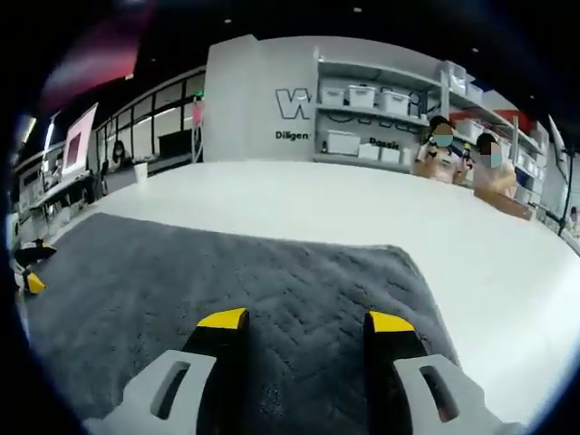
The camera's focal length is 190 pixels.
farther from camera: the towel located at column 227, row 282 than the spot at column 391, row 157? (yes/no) No.
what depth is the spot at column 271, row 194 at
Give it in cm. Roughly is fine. It's 41 cm away.
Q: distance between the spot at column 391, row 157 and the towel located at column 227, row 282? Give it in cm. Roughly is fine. My estimate is 240 cm.
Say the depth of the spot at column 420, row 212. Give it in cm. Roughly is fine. The depth is 36 cm.
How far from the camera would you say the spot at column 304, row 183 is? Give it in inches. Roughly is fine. 20 in.
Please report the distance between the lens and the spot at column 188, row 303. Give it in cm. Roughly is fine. Roughly 13 cm from the viewpoint.
